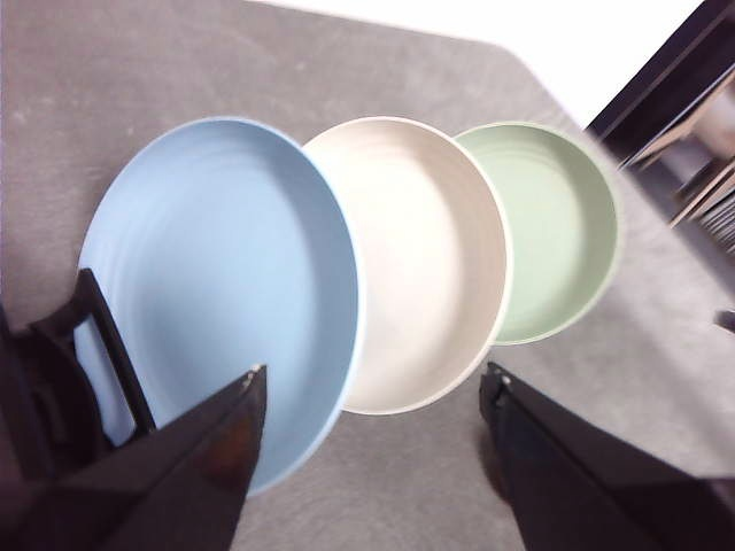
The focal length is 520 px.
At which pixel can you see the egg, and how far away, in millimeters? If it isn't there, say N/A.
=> N/A
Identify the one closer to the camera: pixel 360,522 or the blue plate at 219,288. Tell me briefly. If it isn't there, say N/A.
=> It looks like the blue plate at 219,288 is nearer.
